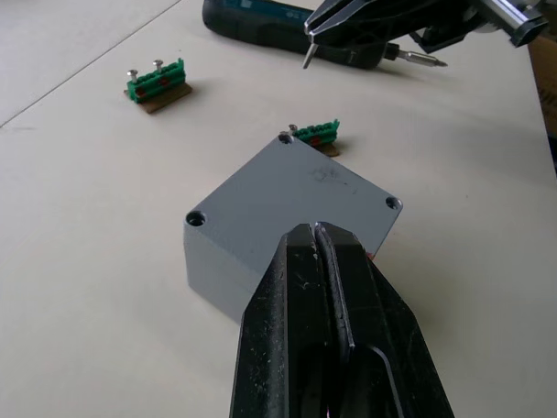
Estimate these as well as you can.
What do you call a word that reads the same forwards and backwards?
A palindrome

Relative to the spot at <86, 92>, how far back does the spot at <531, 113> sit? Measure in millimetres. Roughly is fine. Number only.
95

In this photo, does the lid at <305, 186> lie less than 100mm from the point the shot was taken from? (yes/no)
No

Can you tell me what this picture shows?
A black gripper reaches over a grey box on a pale table, with green screw blocks, a power screwdriver and another dark tool nearby.

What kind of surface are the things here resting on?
They are resting on a plain, pale tabletop.

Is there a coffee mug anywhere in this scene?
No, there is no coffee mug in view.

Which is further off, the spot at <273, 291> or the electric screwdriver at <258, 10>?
electric screwdriver at <258, 10>

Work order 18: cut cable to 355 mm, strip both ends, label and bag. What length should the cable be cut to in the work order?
355 mm

